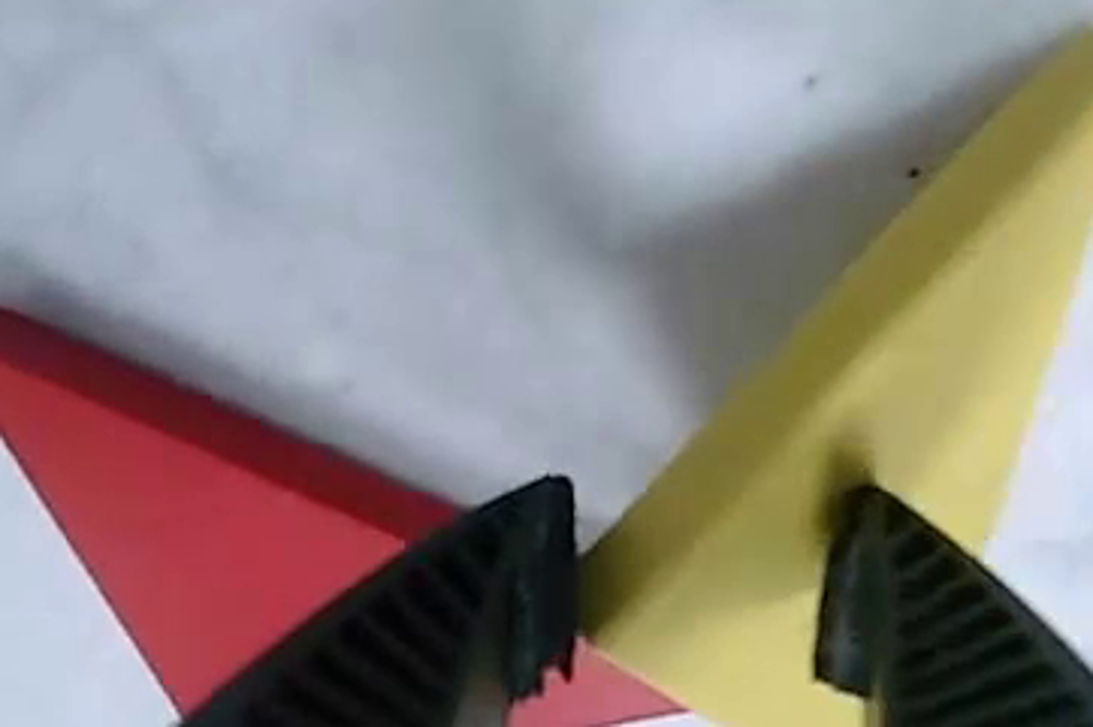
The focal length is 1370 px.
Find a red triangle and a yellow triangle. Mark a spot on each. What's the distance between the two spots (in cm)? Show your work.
Red triangle: at (212, 523), depth: about 16.4 cm
Yellow triangle: at (904, 387), depth: about 12.3 cm
Gap in the image plane: about 7.7 cm
Depth gap = 16.4 - 12.3 = 4.1 cm
Total distance = sqrt(gap in the image plane^2 + depth gap^2) = sqrt(7.7^2 + 4.1^2) = 8.7 cm
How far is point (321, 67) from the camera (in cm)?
13.1
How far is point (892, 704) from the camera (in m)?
0.096
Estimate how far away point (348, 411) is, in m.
0.151
